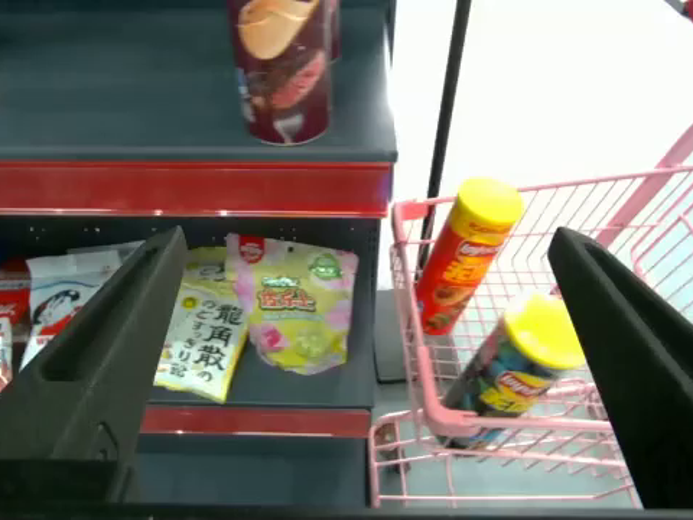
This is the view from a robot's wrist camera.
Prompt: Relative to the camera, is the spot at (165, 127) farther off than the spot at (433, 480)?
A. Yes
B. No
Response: B. No

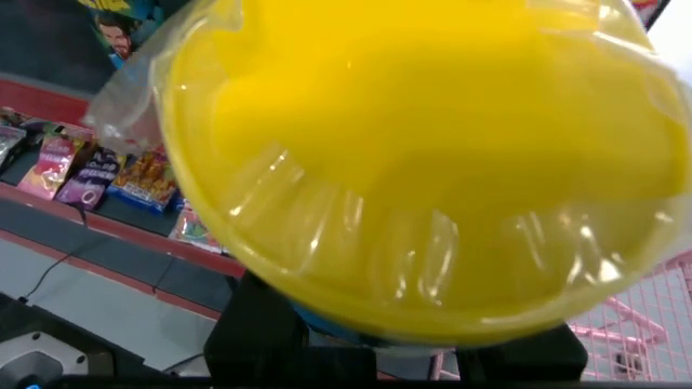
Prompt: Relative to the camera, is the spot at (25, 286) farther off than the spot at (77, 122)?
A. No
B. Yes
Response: B. Yes

